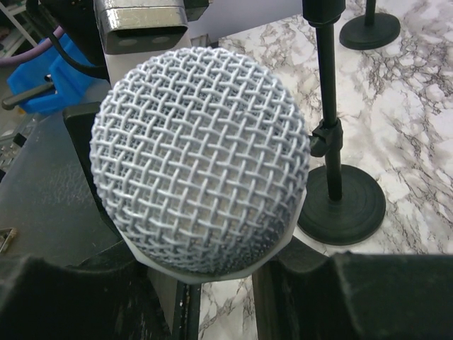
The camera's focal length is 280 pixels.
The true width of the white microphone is five centimetres.
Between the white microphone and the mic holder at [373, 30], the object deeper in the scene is the mic holder.
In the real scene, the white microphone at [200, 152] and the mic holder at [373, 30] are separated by sixty-two centimetres, point to point.
